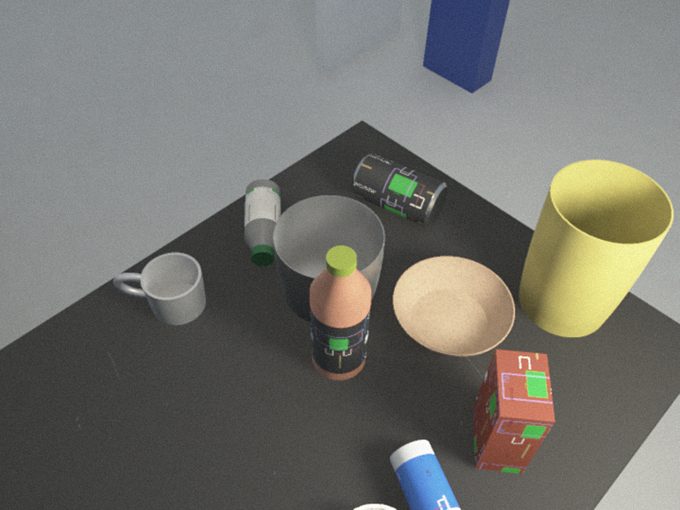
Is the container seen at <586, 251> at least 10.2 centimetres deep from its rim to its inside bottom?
Yes.
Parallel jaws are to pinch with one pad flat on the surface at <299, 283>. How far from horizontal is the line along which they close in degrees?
1
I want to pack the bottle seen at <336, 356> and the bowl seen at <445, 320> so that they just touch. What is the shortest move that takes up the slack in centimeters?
4.1
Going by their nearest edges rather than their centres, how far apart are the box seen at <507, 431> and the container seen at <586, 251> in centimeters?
11.4
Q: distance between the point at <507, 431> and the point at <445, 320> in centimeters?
21.0
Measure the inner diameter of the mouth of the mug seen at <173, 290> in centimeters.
6.6
